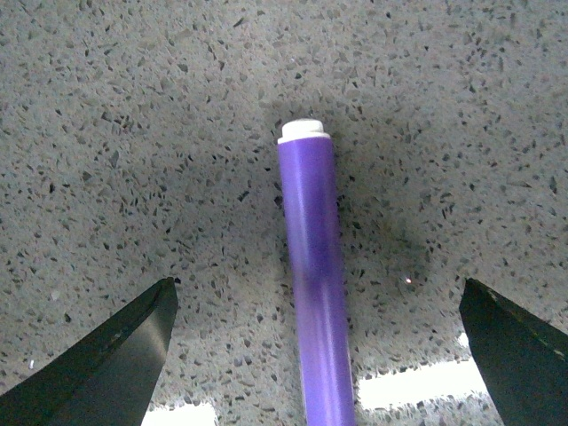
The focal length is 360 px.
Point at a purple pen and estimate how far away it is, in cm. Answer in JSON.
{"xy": [304, 146], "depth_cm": 9.7}
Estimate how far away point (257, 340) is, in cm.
11.3
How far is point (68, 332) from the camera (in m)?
0.113
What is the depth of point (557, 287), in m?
0.113
